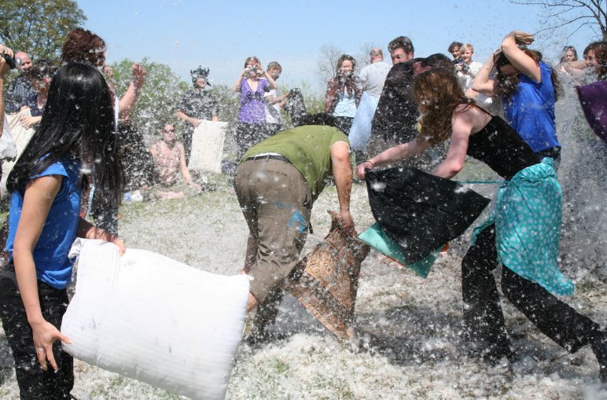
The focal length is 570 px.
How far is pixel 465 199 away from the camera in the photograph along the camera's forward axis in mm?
3072

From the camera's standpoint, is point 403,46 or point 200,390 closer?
point 200,390

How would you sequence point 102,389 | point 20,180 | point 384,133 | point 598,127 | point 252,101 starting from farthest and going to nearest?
point 252,101 → point 384,133 → point 598,127 → point 102,389 → point 20,180

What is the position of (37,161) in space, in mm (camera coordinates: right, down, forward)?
(-920, -133, 1960)

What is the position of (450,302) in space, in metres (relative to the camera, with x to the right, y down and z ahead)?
(1.09, 0.76, 4.21)

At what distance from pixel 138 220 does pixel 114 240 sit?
4.79 metres

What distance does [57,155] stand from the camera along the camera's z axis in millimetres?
1991

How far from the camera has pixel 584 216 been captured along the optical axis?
4938 millimetres

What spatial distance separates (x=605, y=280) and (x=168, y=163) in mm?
6308

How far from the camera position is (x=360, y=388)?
3033 mm

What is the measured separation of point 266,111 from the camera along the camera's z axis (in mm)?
8914

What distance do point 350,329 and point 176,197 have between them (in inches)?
210

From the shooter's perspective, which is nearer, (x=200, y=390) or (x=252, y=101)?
(x=200, y=390)

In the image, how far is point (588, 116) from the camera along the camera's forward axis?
4168mm

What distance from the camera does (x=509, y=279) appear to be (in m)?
3.07

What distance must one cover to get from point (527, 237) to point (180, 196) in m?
6.18

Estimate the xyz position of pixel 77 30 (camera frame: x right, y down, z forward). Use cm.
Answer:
(-161, -121, 403)

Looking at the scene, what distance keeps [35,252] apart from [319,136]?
71.0 inches

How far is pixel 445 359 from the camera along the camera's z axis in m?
3.32

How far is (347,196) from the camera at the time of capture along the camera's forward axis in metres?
3.38

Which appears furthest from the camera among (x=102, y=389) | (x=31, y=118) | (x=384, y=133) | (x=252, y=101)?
(x=252, y=101)

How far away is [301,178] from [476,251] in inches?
42.6

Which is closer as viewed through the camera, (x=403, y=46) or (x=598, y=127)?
(x=598, y=127)
